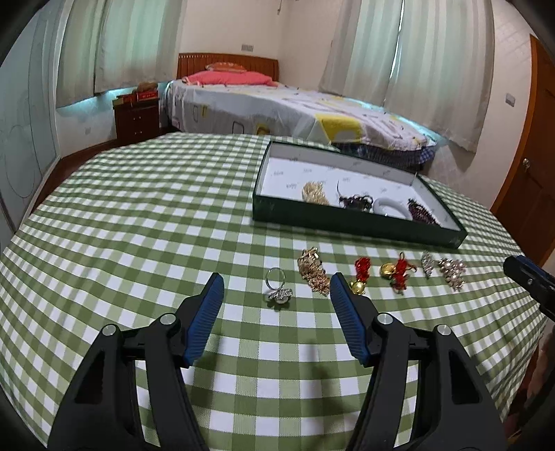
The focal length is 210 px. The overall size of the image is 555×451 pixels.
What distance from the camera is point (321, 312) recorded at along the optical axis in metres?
0.166

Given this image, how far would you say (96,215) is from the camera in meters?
0.211

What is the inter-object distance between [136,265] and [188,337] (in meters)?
0.146

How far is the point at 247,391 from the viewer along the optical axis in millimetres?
107

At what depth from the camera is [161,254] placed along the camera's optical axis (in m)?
0.188

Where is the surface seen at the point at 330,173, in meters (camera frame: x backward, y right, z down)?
(-0.385, 0.097, -0.094)

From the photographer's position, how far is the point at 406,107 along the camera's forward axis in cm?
136.5

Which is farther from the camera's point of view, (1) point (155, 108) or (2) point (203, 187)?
(1) point (155, 108)

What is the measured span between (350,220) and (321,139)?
16.65 inches

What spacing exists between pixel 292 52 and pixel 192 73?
4.303ft

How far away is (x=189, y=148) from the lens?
1.344 feet

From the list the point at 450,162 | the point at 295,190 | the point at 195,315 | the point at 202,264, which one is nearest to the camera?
the point at 195,315

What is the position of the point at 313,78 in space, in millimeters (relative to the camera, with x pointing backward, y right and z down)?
(-2087, 420, -1720)

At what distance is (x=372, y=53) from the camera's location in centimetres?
134.5

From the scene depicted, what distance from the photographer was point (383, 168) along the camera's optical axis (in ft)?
1.329

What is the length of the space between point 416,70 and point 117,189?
80.07 inches
